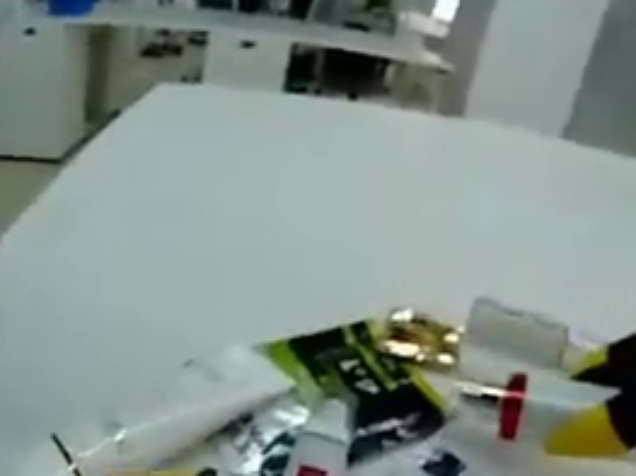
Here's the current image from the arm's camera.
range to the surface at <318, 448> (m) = 0.255
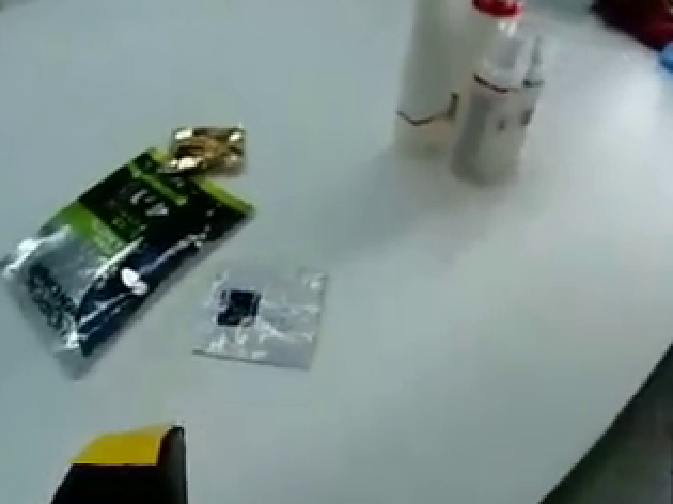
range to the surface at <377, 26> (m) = 0.566
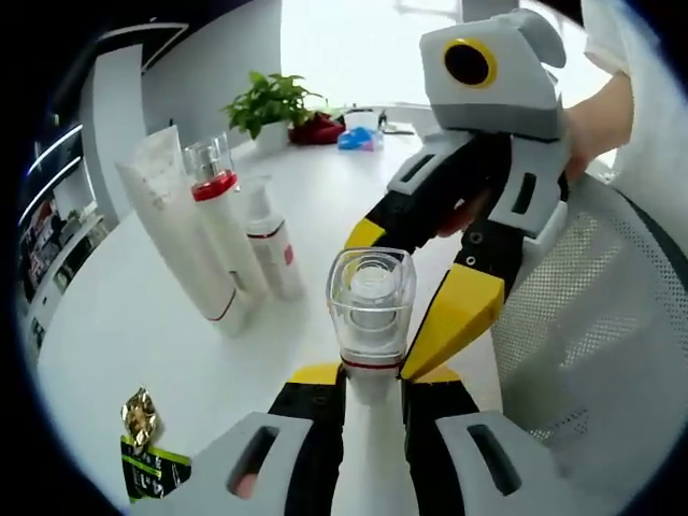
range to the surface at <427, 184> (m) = 0.108
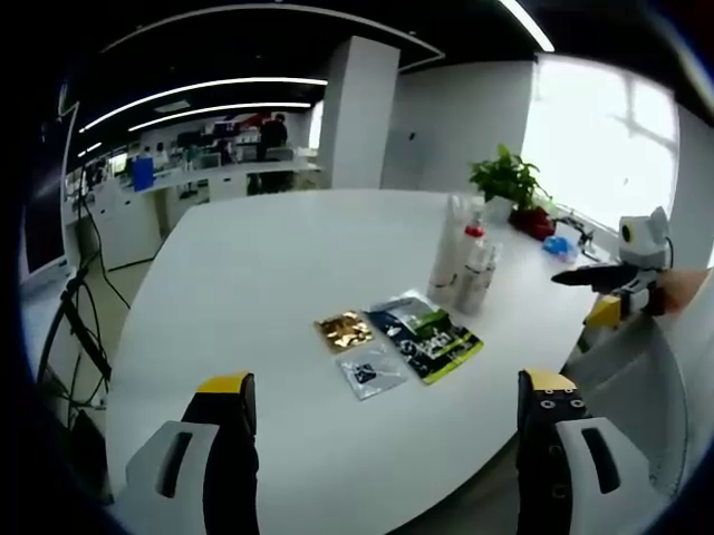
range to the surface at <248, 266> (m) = 0.418
